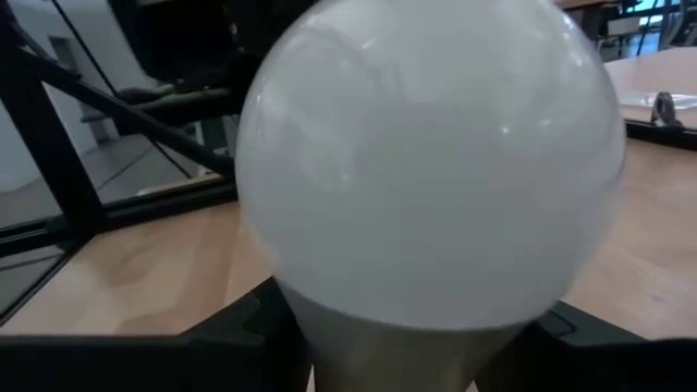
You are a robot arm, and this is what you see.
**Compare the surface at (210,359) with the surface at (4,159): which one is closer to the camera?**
Should be the surface at (210,359).

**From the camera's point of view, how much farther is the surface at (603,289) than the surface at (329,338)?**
158 mm more distance.

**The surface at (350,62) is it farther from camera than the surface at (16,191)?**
No

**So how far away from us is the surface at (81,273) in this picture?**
Somewhere near 385 mm.

